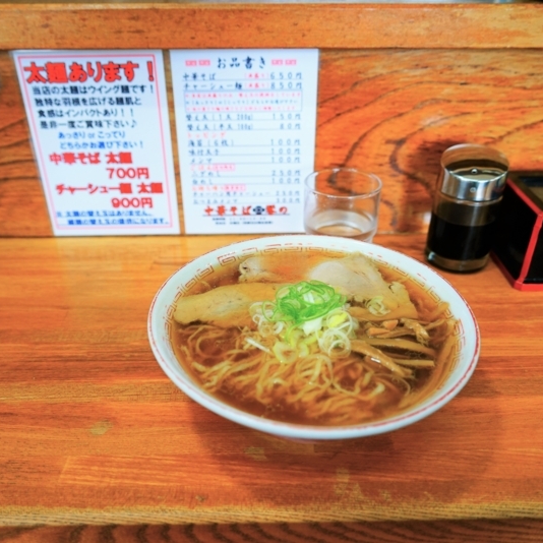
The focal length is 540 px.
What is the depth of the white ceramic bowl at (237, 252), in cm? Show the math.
Edges: (147, 336), (480, 336)
Actual size ≈ 24.6 cm
Size in the image = 480 − 147 = 333 px
Depth = focal length × actual size ÷ size in the image = 540 × 24.6 ÷ 333 = 39.9 cm
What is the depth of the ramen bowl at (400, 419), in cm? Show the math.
Edges: (147, 336), (480, 336)
Actual size ≈ 24.6 cm
Size in the image = 480 − 147 = 333 px
Depth = focal length × actual size ÷ size in the image = 540 × 24.6 ÷ 333 = 39.9 cm
